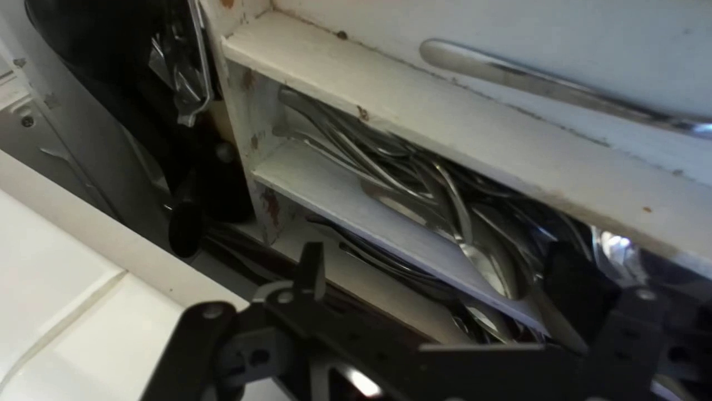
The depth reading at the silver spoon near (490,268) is 20 centimeters.
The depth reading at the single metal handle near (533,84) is 15 centimeters.
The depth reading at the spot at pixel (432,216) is 21 centimeters.
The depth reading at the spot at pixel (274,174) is 24 centimeters.
